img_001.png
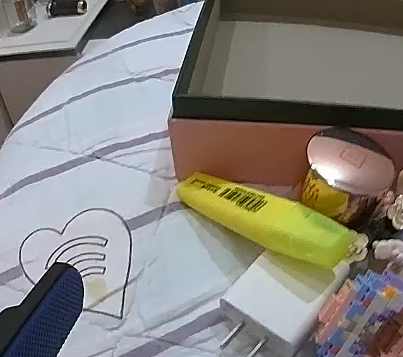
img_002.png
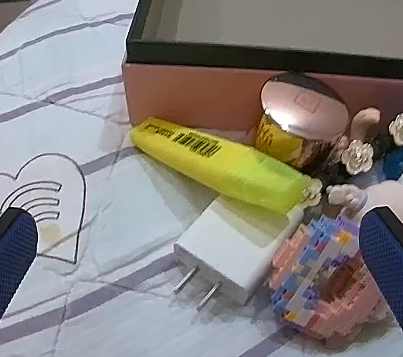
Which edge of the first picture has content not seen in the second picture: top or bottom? Top.
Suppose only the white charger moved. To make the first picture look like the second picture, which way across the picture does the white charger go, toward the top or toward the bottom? Toward the top.
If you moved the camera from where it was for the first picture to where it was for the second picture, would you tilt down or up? Down.
